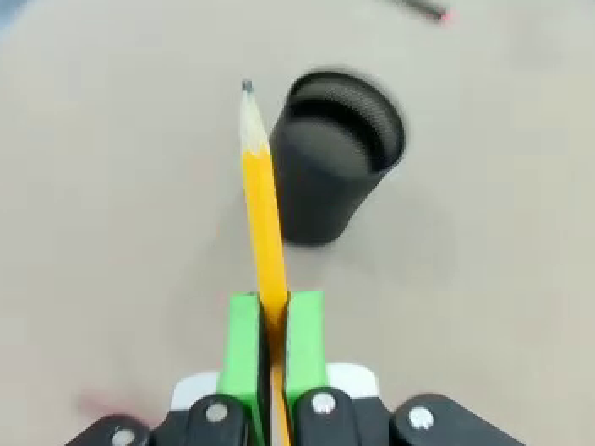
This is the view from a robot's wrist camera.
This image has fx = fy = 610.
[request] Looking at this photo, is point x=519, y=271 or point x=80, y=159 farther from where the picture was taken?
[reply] Point x=519, y=271.
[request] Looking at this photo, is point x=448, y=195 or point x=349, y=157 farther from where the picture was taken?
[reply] Point x=448, y=195.
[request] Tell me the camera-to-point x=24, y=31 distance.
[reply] Somewhere near 0.451 metres.
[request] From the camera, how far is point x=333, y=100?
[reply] The depth is 0.408 metres.
